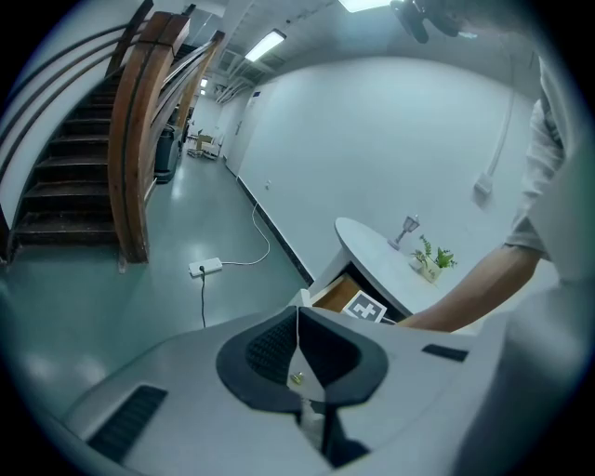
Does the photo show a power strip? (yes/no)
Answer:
Yes.
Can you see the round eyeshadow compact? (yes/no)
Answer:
No.
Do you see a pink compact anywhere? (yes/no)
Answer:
No.
